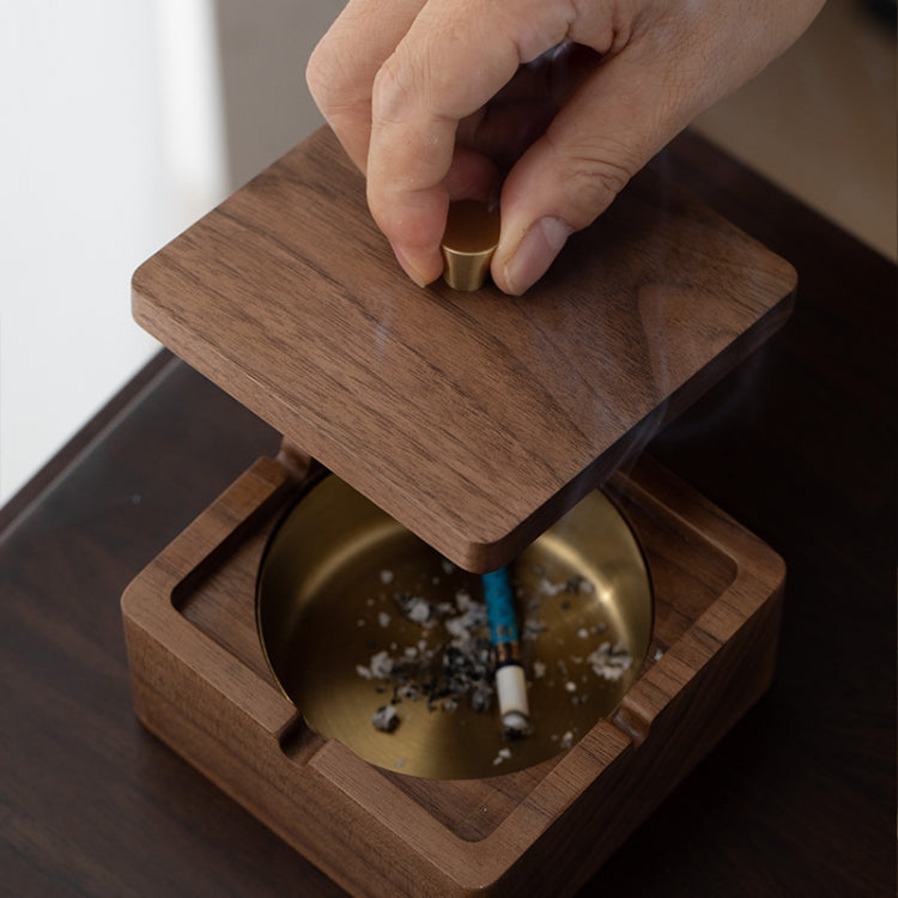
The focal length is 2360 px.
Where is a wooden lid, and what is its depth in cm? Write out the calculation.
Location: (454, 355)
Endpoints: (138, 321), (746, 355)
Apparent size = sqrt((746 - 138)^2 + (355 - 321)^2) = 609 px
Physical size ≈ 13.2 cm
Depth = focal length * physical size / apparent size = 2360 * 13.2 / 609 = 51.2 cm
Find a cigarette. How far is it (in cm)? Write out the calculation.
Location: (507, 654)
Endpoints: (495, 570), (517, 736)
Apparent size = sqrt((517 - 495)^2 + (736 - 570)^2) = 167 px
Physical size ≈ 4.0 cm
Depth = focal length * physical size / apparent size = 2360 * 4.0 / 167 = 56.5 cm
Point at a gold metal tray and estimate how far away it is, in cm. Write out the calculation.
Location: (437, 633)
Endpoints: (261, 623), (645, 644)
Apparent size = sqrt((645 - 261)^2 + (644 - 623)^2) = 385 px
Physical size ≈ 9.2 cm
Depth = focal length * physical size / apparent size = 2360 * 9.2 / 385 = 56.4 cm
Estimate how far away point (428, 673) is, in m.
0.57
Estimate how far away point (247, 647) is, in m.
0.53
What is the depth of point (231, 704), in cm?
51.8
